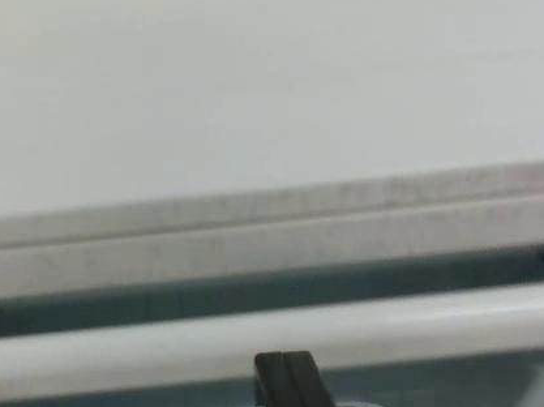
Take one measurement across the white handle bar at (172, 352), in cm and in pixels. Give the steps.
True span ≈ 2.1 cm
Endpoints: (169, 322), (176, 384)
Span in the image = √((176 - 169)² + (384 - 322)²) = 62 px
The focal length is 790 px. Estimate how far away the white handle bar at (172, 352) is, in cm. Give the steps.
Distance = focal length × true span / span in the image = 790 × 2.1 / 62 = 26.8 cm
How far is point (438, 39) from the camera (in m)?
0.294
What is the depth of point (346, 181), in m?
0.256
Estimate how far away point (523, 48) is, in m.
0.288
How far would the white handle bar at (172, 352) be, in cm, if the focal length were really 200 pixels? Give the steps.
Distance = focal length × true span / span in the image = 200 × 2.1 / 62 = 6.8 cm
